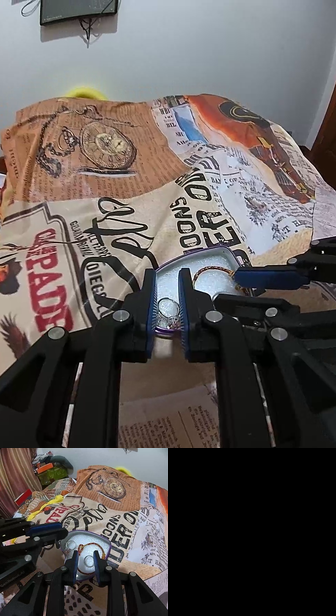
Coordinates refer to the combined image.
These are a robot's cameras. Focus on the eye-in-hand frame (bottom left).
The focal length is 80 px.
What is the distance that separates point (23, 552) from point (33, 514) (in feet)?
1.197

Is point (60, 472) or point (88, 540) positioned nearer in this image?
point (88, 540)

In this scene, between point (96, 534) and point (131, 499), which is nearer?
point (96, 534)

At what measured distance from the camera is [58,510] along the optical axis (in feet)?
0.790

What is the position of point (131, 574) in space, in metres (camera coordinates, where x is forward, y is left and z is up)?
(0.062, -0.047, -0.042)

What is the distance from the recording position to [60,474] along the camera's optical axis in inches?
44.91

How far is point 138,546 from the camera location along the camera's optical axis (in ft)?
0.483

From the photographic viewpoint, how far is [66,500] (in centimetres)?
36.7

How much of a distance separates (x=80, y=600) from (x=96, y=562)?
0.078 meters

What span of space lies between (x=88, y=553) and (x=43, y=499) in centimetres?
75.3

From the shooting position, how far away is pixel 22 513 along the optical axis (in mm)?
566

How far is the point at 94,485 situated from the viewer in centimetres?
33.8

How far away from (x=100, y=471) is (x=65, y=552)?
429mm

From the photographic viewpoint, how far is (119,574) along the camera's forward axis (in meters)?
0.064

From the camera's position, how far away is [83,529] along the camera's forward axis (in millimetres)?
188

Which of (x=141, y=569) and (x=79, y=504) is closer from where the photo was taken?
(x=141, y=569)

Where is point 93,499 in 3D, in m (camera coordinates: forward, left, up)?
(0.339, -0.043, 0.150)
